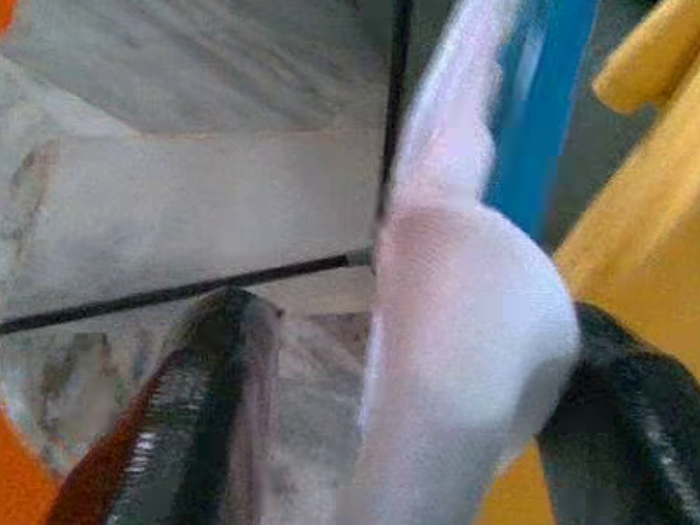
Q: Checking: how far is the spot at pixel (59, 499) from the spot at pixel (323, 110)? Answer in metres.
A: 0.998 metres
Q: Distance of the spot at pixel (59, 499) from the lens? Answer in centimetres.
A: 6.0 centimetres
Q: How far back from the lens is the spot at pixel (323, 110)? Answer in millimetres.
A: 1028 millimetres
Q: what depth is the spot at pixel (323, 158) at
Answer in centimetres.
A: 98.4 centimetres
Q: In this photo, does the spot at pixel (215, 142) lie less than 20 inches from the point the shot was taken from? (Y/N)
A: N
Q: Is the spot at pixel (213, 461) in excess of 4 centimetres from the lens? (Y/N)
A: Y
